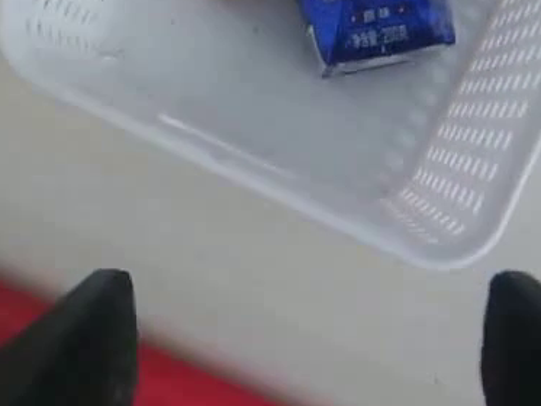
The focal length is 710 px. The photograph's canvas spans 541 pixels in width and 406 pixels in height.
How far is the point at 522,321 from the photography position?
102 millimetres

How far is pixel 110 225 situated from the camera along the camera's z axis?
279mm

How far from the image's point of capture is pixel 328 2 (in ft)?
0.729

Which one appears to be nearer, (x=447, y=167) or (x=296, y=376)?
(x=447, y=167)

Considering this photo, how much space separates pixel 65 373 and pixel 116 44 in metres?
0.193

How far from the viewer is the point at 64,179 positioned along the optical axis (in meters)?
0.278

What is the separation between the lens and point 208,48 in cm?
26.7

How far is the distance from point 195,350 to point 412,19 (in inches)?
5.86

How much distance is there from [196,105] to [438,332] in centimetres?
12.8

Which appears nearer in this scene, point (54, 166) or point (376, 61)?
point (376, 61)

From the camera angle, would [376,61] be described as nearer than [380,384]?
Yes

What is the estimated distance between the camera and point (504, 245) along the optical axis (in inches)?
10.96

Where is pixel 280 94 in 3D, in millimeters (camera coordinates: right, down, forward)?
(4, -41, 269)

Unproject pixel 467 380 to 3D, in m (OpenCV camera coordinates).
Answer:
(0.076, 0.068, 0.283)

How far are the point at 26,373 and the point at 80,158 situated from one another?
0.650 feet

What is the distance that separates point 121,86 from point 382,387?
0.151 meters

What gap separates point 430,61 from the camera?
0.878 feet

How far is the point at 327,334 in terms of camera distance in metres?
0.282

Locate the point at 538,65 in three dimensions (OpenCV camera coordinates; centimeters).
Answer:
(7.7, -3.9, 19.9)

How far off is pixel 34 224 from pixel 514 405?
0.213 m

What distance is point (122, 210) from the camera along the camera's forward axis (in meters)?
0.279
